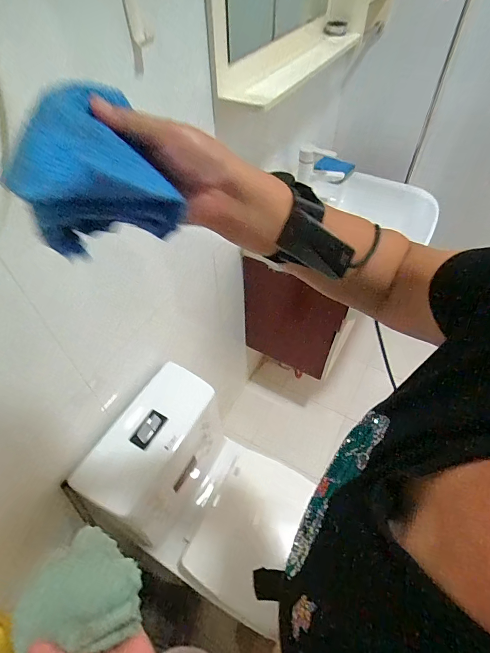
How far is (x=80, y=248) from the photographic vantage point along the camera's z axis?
0.743 ft

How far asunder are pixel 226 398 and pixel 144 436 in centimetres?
92.6

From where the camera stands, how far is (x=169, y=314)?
5.215 feet

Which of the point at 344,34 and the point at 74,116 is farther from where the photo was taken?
the point at 344,34

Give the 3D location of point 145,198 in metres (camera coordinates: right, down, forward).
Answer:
(-0.074, -0.095, 0.265)

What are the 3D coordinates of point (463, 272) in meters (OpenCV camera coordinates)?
(0.170, -0.042, 0.281)

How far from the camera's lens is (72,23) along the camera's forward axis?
776 mm

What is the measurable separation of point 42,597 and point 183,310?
4.149ft

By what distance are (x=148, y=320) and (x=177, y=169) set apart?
4.504ft

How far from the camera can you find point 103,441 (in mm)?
774

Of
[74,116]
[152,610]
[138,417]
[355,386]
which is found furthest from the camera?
[355,386]

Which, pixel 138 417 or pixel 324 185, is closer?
pixel 138 417

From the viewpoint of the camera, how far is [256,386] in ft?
5.72

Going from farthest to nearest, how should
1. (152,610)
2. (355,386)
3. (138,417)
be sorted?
(355,386)
(152,610)
(138,417)

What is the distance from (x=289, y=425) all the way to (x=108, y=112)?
1630 millimetres

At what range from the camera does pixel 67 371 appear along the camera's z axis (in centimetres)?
146.0

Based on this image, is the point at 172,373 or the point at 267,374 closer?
the point at 172,373

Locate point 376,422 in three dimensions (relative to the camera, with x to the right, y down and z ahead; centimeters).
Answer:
(11.7, 8.6, 32.2)

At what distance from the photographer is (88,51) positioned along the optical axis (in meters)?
0.79

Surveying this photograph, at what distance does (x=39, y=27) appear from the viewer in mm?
788

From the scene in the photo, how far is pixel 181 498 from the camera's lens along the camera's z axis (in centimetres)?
94.1

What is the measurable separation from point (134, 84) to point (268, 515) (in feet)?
3.57

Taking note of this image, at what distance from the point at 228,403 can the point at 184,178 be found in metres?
1.50
